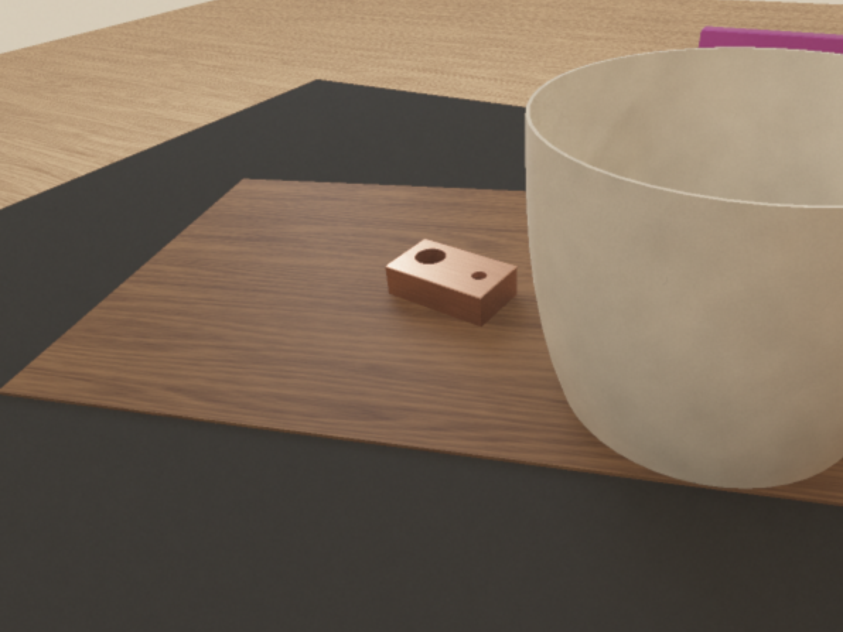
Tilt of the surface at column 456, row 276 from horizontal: 0°
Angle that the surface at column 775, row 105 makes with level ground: 89°
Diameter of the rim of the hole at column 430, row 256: 19 mm
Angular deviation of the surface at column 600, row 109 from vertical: 1°
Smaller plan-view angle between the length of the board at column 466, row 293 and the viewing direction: 49°
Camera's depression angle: 35°
